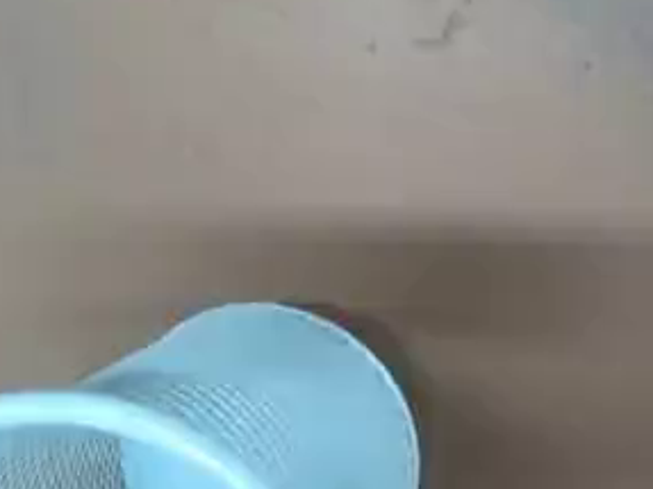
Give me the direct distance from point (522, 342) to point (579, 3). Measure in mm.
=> I'd say 95 millimetres.
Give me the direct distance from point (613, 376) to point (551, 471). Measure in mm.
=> I'd say 34 millimetres.
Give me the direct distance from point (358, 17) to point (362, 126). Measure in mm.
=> I'd say 29 millimetres.
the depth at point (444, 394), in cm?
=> 25.3 centimetres from the camera.
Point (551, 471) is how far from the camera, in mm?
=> About 252 millimetres from the camera.
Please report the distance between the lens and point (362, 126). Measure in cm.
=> Roughly 24.7 centimetres from the viewpoint.
